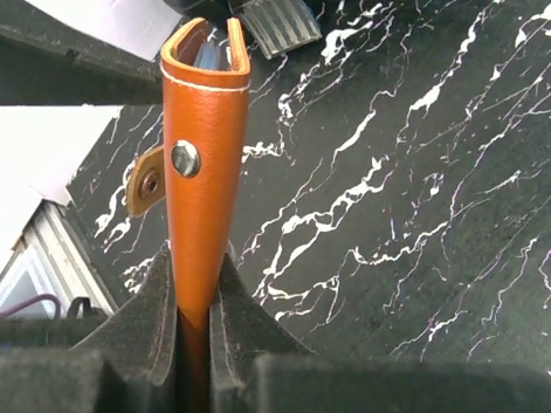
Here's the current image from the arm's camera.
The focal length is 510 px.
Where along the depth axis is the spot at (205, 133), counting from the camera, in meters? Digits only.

0.084

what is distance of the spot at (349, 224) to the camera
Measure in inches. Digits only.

18.0

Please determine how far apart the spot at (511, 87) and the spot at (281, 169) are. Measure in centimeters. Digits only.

20.8

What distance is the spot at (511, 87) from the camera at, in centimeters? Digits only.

42.2

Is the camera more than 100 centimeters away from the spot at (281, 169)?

No.

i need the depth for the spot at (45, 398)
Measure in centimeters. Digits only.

3.0

